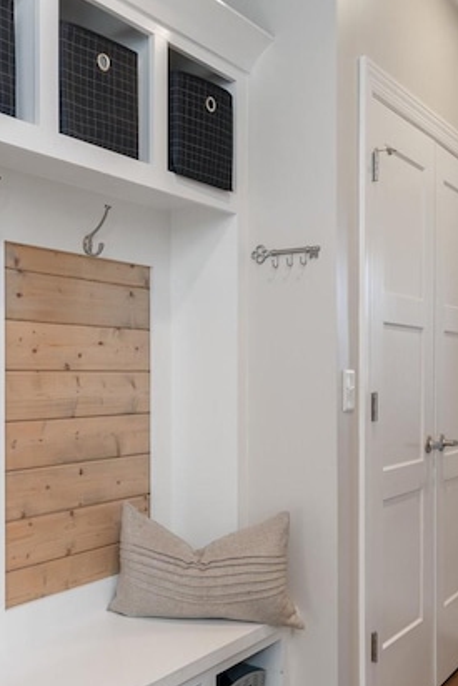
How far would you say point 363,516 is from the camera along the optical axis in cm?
248

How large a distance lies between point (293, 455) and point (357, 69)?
112cm

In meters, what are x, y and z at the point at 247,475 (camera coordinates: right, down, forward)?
(0.05, 0.39, 2.47)

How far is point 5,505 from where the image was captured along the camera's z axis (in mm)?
1953

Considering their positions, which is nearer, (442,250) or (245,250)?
(245,250)

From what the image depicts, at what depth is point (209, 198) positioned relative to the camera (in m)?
2.33

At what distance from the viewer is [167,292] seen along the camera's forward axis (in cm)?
257

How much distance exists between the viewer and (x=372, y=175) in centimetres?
256

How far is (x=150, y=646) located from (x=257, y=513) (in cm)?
56

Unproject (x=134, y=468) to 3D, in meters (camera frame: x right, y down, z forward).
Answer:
(-0.28, 0.37, 2.41)

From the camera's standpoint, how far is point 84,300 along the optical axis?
222 centimetres

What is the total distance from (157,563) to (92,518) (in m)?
0.21

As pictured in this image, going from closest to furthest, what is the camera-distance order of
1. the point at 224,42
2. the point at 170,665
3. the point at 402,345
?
the point at 170,665 → the point at 224,42 → the point at 402,345

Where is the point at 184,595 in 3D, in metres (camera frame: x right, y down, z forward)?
(-0.12, 0.67, 2.20)

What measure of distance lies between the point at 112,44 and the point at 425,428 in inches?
67.3

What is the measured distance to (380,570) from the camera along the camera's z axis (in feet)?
8.52

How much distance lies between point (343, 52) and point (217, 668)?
5.48 ft

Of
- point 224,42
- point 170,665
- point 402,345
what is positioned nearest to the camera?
point 170,665

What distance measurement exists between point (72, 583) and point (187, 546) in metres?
0.32

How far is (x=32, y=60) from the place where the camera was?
1.73m

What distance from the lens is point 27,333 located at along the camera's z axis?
6.65 feet

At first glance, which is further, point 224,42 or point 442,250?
point 442,250

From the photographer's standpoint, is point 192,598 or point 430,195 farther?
point 430,195
